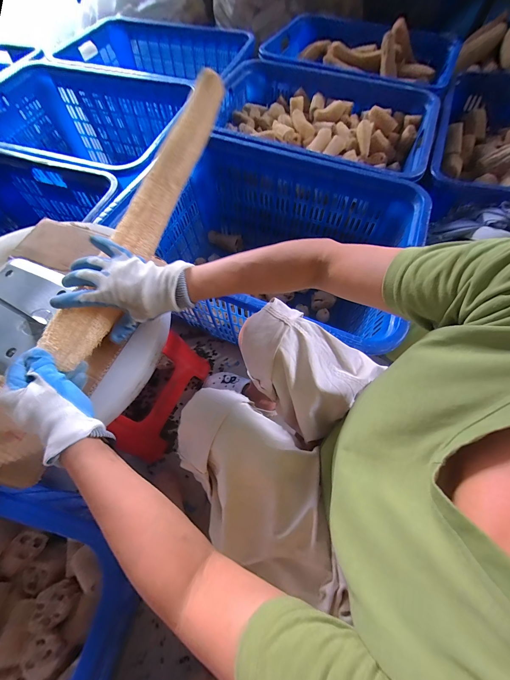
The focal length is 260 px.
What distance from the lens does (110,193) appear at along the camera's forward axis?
771mm

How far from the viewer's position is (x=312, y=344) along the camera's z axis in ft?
1.467

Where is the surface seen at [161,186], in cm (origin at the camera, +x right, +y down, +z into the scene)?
(-15.8, -26.1, 44.4)

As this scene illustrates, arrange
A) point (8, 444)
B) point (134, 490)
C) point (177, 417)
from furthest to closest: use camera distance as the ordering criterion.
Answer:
point (177, 417) > point (8, 444) > point (134, 490)

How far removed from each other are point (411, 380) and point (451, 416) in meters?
0.045

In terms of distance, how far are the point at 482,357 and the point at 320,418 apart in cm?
29.2

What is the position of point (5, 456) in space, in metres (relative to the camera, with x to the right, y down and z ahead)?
(-0.338, 0.158, 0.354)

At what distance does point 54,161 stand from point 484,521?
1.214m

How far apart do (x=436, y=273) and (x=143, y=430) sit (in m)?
0.723

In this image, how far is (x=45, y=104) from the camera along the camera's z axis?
1260mm

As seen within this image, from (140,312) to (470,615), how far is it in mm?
413

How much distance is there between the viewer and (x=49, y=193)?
0.927 m

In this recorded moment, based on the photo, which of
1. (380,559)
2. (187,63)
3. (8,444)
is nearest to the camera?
(380,559)

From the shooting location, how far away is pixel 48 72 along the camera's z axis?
3.887 ft

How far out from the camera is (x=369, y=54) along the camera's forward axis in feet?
3.978

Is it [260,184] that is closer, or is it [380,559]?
[380,559]

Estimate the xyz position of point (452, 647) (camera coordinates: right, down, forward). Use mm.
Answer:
(104, 162, 138)

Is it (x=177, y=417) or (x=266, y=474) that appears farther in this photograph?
(x=177, y=417)

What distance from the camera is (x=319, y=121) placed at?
1079 mm

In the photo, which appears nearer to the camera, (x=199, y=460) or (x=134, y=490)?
(x=134, y=490)

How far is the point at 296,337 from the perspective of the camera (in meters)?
0.440

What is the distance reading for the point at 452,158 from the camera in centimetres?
102.7

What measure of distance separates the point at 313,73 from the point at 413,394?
147.6 cm
